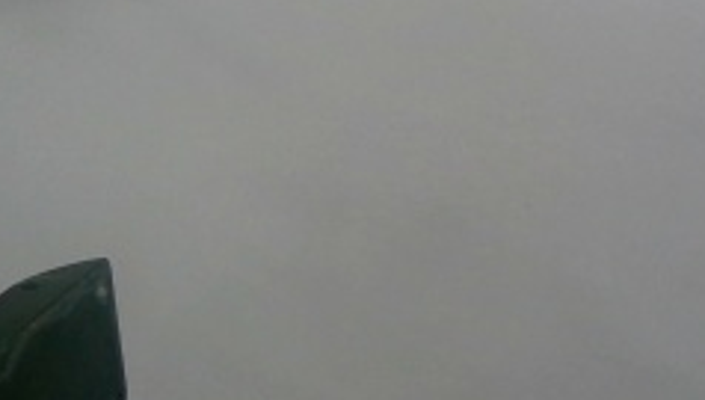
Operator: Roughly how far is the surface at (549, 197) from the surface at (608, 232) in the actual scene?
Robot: 22 millimeters.
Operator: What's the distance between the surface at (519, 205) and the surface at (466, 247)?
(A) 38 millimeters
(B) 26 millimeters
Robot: (B)
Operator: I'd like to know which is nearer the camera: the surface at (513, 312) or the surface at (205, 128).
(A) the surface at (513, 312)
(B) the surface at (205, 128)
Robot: (A)
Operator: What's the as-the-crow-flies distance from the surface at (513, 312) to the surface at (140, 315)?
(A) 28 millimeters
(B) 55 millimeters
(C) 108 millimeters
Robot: (C)
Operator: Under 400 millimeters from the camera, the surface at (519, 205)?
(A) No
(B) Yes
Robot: (B)
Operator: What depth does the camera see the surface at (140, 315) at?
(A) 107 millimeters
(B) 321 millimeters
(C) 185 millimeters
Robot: (C)
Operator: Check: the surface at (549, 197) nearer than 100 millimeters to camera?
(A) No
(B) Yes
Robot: (A)
